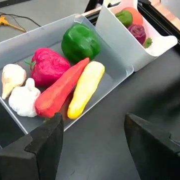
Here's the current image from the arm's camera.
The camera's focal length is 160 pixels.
(1) I want to know the distance between the gripper fingertips and the red pepper at <48, 67>.
Solution: Roughly 20.3 cm
(2) What is the full left/right, up/down, forward/back move of the jaws toward the green pepper at <80, 42>?
Solution: Left 1.0 cm, up 3.6 cm and forward 25.2 cm
(3) Fingertips to the carrot at <63, 87>: how far?
Solution: Roughly 17.6 cm
(4) Would the hand remain short of the yellow squash at <86, 90> following a 7 cm forward move along its axis? (yes/no)
Solution: Yes
